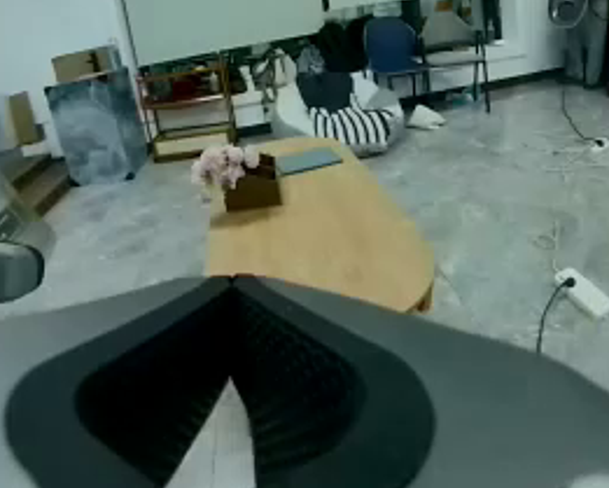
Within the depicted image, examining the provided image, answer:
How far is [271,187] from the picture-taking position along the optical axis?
95.5cm

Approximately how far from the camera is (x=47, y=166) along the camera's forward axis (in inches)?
92.29

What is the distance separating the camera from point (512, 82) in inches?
110.74

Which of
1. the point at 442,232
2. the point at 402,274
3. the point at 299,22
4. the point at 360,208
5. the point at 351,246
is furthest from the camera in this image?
the point at 299,22

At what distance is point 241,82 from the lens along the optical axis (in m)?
2.554

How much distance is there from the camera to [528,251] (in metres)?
1.347

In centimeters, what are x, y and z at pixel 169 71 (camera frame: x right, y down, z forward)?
(-110.2, -136.8, 249.6)

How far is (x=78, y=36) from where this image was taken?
6.737ft

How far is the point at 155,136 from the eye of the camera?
2.532 m

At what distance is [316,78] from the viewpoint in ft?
8.095

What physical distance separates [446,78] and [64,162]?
3263 mm

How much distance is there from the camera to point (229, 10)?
2.305m

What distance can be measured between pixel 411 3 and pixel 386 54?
24.13 inches

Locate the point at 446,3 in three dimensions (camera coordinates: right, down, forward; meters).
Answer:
(1.352, -1.952, 2.556)

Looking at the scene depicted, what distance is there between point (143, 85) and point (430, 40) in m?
2.350

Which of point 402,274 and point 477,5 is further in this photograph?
point 477,5

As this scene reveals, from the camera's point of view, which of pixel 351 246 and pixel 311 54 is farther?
pixel 311 54

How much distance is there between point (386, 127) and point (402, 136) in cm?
27.9

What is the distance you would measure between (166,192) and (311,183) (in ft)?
4.424

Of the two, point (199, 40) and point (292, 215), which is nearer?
point (292, 215)

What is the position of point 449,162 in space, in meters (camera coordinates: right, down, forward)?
(0.836, -0.421, 1.986)

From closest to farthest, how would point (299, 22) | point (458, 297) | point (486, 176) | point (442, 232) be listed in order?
point (458, 297), point (442, 232), point (486, 176), point (299, 22)

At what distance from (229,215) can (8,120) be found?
9.092 feet
